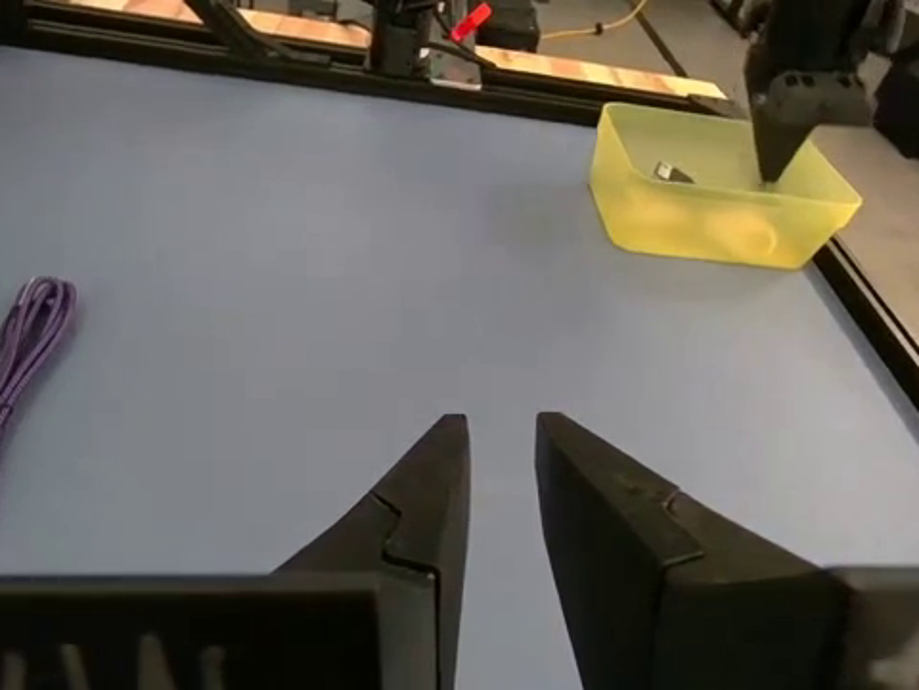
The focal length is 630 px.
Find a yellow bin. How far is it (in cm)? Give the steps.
Position in the image: (720, 217)
Edge pixels: (592, 172), (856, 208)
Apparent span = √((856 − 592)² + (208 − 172)²) = 266 px
True span ≈ 19.3 cm
Depth = focal length × true span ÷ apparent span = 630 × 19.3 ÷ 266 = 45.7 cm
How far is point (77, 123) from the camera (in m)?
0.483
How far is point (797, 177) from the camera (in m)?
0.527
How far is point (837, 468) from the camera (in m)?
0.355
